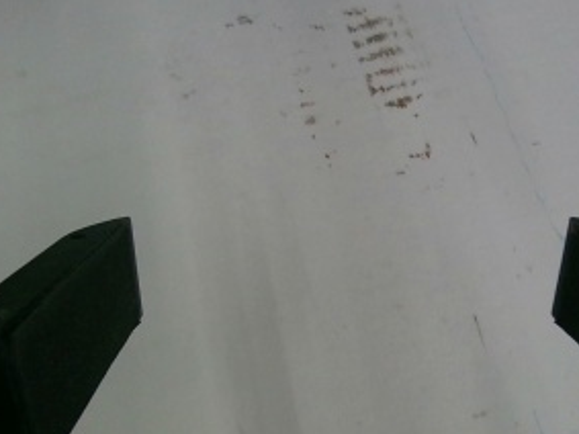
Of point (66, 353) and point (324, 158), nearest the camera position is point (66, 353).
distance from point (242, 54) to point (324, 158) is roughly 3.1 in
Straight-line distance, point (516, 389) to point (191, 314): 6.4 in.
From the viewpoint of this photo, point (516, 389) is 8.4 in away.
